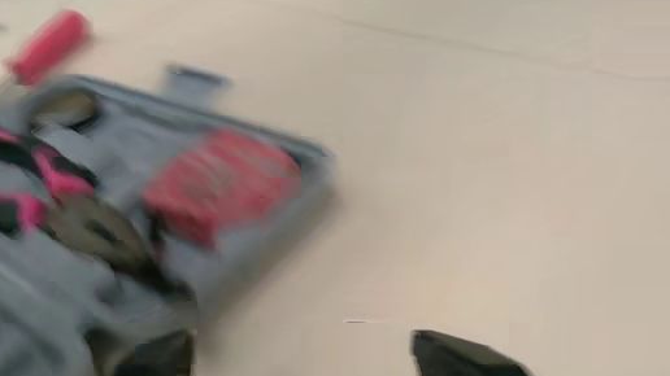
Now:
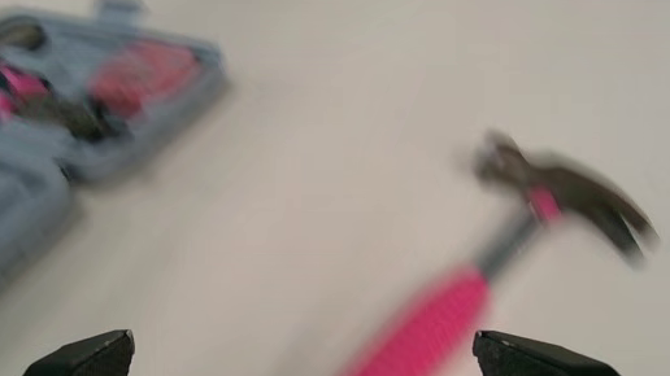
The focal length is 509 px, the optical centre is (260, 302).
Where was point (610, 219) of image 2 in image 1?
out of view
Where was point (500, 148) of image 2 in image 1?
out of view
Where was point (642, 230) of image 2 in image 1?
out of view
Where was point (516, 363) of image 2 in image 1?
on the gripper
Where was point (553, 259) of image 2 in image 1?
out of view
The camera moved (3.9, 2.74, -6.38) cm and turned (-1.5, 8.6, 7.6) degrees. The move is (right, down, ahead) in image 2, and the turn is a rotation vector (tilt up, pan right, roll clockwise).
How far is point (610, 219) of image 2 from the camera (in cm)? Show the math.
Same point in image 1: out of view, so can't triangulate
Depth ≈ 18.7 cm
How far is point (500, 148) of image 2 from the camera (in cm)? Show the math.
Same point in image 1: out of view, so can't triangulate
Depth ≈ 21.7 cm
